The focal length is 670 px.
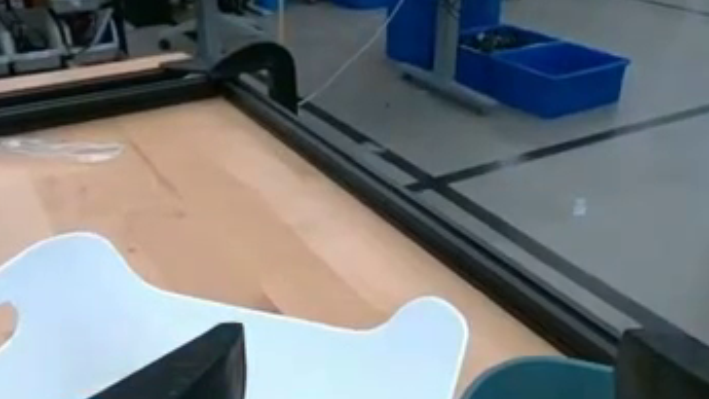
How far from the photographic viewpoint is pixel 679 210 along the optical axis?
2.281 metres

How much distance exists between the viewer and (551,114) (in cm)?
299.2

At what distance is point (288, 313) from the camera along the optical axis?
385mm

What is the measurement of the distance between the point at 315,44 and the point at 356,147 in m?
1.493

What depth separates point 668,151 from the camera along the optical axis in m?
2.725

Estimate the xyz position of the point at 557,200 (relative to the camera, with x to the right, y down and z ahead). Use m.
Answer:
(0.715, 0.005, 2.334)

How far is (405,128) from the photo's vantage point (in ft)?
9.564

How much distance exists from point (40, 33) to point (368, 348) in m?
2.182

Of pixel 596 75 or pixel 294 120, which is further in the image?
pixel 596 75

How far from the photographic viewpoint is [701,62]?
364.6cm

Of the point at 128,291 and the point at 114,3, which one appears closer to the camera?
the point at 128,291

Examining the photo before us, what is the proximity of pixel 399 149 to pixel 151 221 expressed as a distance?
7.431ft

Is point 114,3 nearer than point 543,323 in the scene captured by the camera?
No

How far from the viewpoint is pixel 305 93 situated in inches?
130.62

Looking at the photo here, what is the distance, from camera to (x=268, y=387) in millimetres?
308

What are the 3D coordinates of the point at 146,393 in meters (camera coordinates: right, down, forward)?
(-0.024, 0.023, 0.078)

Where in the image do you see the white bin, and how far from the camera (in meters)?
(122,332), 0.313 meters

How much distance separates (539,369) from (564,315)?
0.141 m
